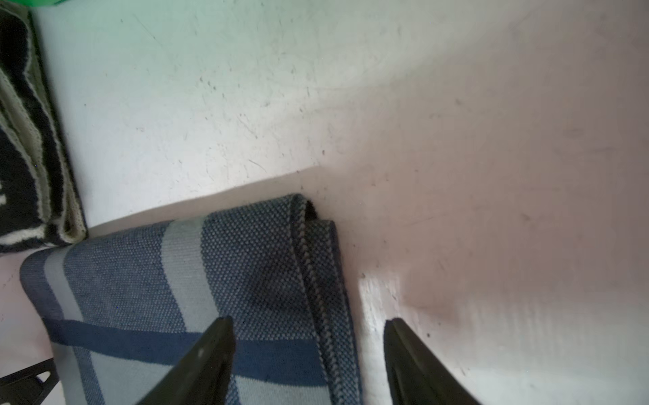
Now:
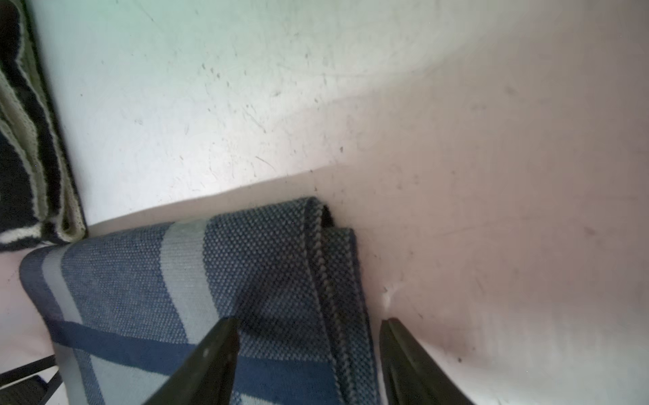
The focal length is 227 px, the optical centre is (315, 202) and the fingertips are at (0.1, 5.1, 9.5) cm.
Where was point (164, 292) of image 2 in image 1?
[165, 283]
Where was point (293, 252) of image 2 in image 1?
[280, 240]
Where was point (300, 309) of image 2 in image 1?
[287, 292]
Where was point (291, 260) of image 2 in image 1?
[278, 247]
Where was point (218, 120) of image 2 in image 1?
[214, 128]
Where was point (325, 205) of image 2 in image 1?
[309, 200]
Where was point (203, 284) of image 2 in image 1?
[201, 274]
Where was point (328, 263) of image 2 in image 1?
[311, 250]
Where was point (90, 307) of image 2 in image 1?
[91, 304]
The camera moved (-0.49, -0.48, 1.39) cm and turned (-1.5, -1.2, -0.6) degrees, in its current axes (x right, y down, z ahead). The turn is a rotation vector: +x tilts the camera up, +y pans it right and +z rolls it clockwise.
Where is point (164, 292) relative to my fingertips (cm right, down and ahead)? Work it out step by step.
Match in image 1: (165, 283)
Lens distortion: small
Corrected for the turn = (165, 283) rotated by (1.5, 1.2, 0.6) degrees = (172, 274)
Parallax in y = 274 − 292 = -18 px
Pixels from centre = 274 − 202 = 72 px
Depth = (focal length × move down − pixels from centre × move ahead) ÷ parallax = (227 × (-0.48) − 72 × 1.39) ÷ (-18) = (-108.96 − 100.08) ÷ (-18) = -209.04 ÷ (-18) = 11.6 cm
Right of the camera ≈ -7.7 cm
Down from the camera ≈ 4.3 cm
Offset = (right, down, depth) − fingertips = (-7.7, 4.3, 11.6) − (0.1, 5.1, 9.5) = (-7.8, -0.8, 2.1) cm
Is that point where the fingertips would close? no
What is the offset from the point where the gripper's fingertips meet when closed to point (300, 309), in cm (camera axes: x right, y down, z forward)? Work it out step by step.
Match in image 1: (287, 292)
Lens distortion: small
Corrected for the turn = (287, 292) rotated by (1.5, 1.2, 0.6) degrees = (291, 285)
Parallax in y = 285 − 309 = -24 px
Pixels from centre = 285 − 202 = 83 px
Depth = (focal length × move down − pixels from centre × move ahead) ÷ parallax = (227 × (-0.48) − 83 × 1.39) ÷ (-24) = (-108.96 − 115.37) ÷ (-24) = -224.33 ÷ (-24) = 9.3 cm
Right of the camera ≈ -0.6 cm
Down from the camera ≈ 4.1 cm
Offset = (right, down, depth) − fingertips = (-0.6, 4.1, 9.3) − (0.1, 5.1, 9.5) = (-0.7, -1.0, -0.2) cm
Is that point where the fingertips would close? yes
